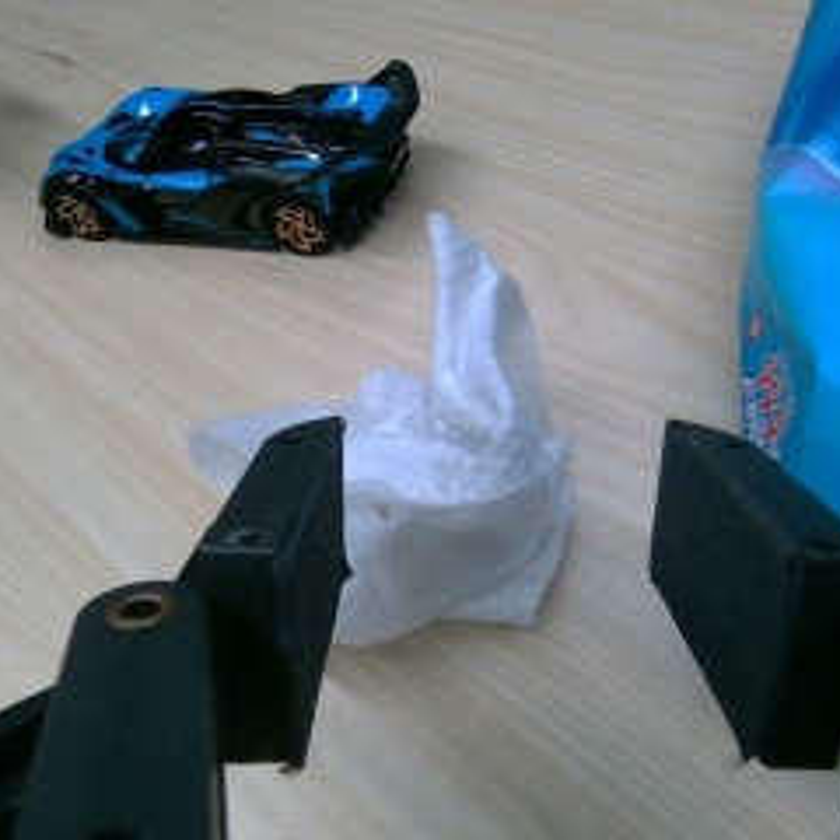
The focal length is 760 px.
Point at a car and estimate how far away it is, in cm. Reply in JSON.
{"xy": [229, 166], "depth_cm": 24.8}
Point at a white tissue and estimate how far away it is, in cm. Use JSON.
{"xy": [460, 495], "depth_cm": 12.0}
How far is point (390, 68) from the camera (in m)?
0.258
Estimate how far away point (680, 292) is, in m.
0.215
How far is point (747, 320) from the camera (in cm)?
17.6
